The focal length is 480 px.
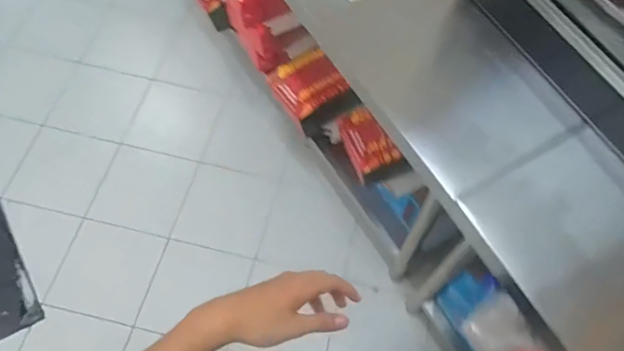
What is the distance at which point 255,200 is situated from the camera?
6.042 ft

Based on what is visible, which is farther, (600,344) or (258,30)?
(258,30)

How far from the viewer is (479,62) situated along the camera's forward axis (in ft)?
3.376

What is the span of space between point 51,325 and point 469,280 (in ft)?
4.355

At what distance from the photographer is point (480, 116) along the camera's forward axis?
1.034m

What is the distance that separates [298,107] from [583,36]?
2.556 feet

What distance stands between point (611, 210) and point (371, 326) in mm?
812

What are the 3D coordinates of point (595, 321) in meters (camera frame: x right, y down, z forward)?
(0.578, 0.298, 0.936)

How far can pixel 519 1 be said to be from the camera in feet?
3.133

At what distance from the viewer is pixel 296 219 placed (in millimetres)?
1811

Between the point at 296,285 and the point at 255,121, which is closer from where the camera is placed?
the point at 296,285

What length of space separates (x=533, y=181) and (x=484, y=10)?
370 millimetres

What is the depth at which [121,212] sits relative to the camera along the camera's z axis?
6.058 feet

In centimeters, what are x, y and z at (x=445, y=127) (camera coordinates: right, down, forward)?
(30.3, -10.7, 108.4)

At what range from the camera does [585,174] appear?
917 mm

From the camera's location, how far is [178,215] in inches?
72.25

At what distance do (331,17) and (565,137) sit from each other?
2.002ft

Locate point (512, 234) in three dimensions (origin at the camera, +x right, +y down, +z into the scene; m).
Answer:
(0.439, 0.130, 1.024)

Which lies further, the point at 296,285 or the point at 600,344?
the point at 600,344

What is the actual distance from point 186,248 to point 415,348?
0.897 meters

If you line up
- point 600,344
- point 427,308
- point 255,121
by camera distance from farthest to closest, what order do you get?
point 255,121 → point 427,308 → point 600,344

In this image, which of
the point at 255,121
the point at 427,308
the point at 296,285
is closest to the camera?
the point at 296,285

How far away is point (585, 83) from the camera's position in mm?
895
